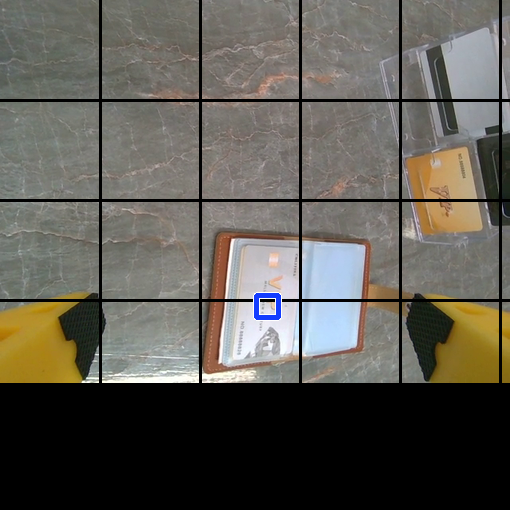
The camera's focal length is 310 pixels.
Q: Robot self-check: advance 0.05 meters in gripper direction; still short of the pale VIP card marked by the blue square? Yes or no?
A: yes
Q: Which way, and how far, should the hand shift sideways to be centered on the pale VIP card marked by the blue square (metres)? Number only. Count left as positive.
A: -0.010
